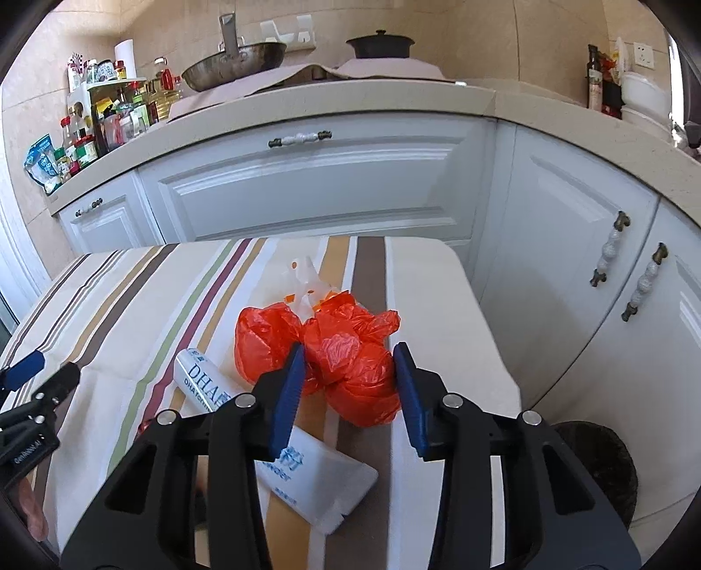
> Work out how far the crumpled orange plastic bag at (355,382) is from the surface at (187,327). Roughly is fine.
The Euclidean distance from the crumpled orange plastic bag at (355,382) to the surface at (187,327) measures 171 mm.
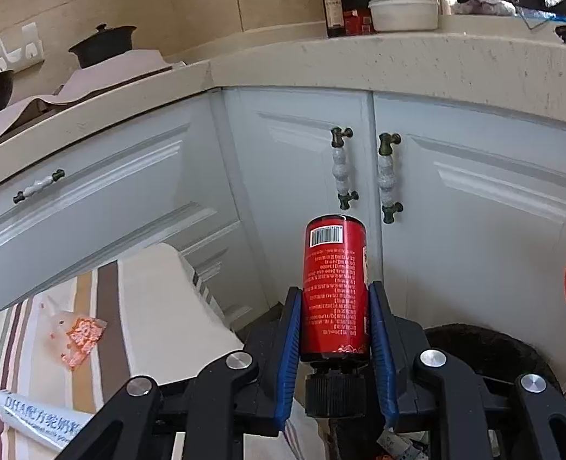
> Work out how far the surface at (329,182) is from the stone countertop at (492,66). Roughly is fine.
The Euclidean distance from the surface at (329,182) to the stone countertop at (492,66) measures 320 mm.
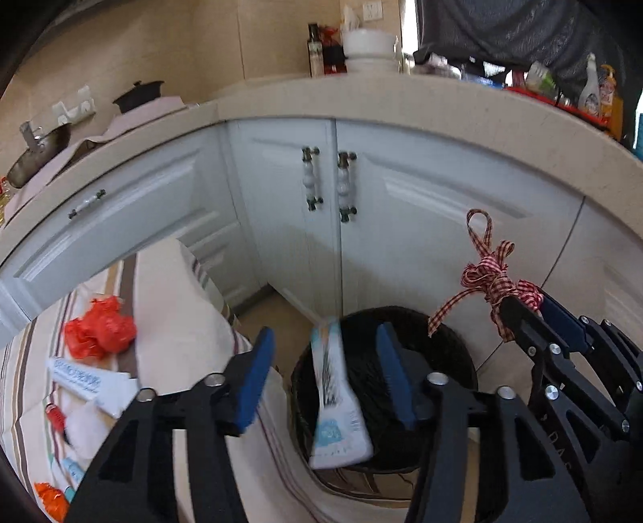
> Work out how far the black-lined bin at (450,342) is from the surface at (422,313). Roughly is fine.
The Euclidean distance from the black-lined bin at (450,342) to the surface at (422,313) measures 71 mm.
